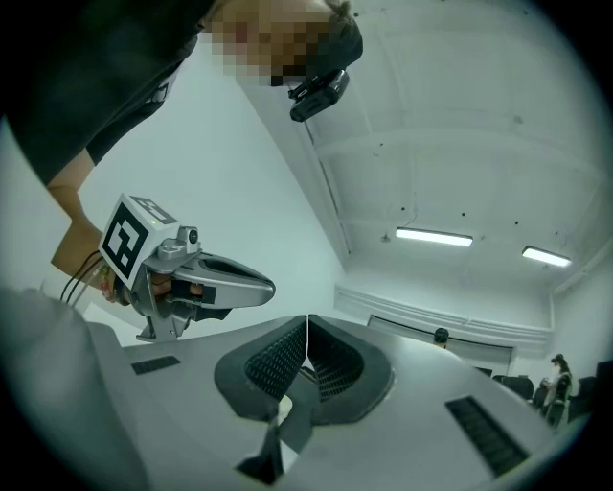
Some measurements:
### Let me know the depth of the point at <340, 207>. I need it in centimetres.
Roughly 308.6 cm from the viewpoint.

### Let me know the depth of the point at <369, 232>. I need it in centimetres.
Roughly 317.2 cm from the viewpoint.

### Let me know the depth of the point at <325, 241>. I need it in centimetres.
Roughly 262.8 cm from the viewpoint.

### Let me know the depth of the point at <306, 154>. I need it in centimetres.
Roughly 219.9 cm from the viewpoint.

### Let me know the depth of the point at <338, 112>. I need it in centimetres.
Roughly 166.1 cm from the viewpoint.

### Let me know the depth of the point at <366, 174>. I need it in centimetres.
Roughly 225.2 cm from the viewpoint.

